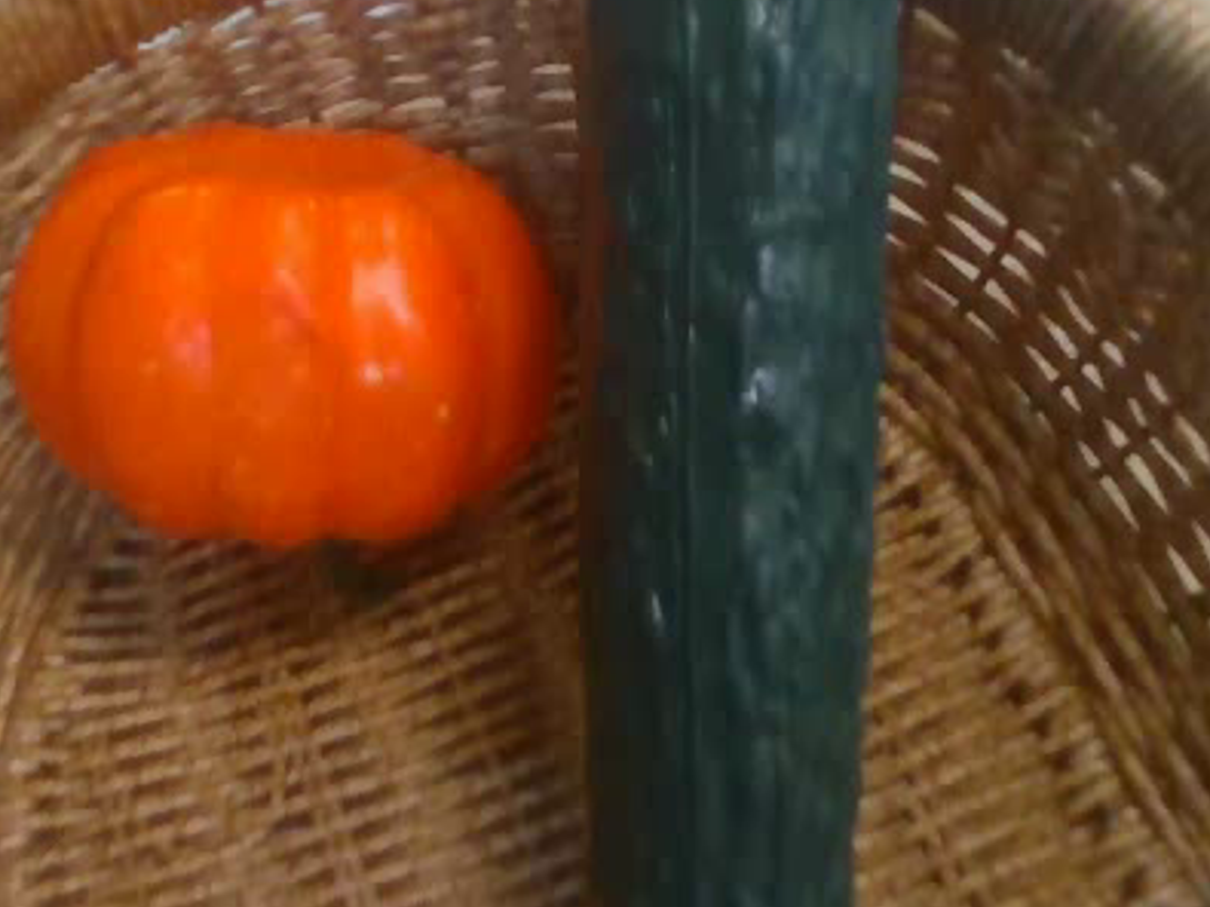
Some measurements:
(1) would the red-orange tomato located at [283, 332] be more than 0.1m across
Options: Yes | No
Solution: No
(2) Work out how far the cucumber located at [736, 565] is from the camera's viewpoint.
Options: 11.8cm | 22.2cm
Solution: 22.2cm
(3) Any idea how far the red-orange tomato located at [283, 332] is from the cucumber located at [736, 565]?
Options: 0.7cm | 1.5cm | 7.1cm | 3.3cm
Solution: 7.1cm
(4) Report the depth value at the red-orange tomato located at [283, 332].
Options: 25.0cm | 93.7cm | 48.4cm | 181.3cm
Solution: 25.0cm
